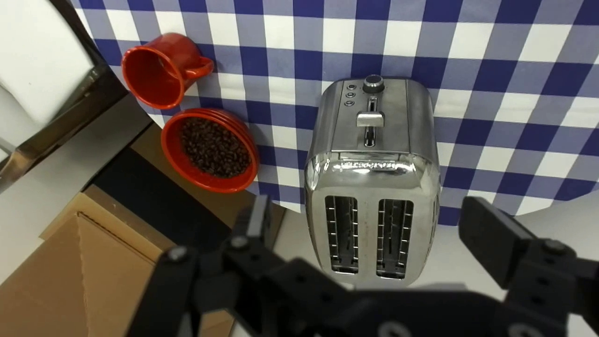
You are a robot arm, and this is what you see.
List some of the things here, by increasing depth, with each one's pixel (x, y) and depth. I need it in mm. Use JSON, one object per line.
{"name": "silver toaster", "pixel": [372, 180], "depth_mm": 356}
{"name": "red mug", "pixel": [158, 72], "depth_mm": 520}
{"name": "red bowl", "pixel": [171, 146], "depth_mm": 573}
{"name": "coffee bean", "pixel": [210, 147], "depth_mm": 580}
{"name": "cardboard box", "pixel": [90, 274], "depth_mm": 813}

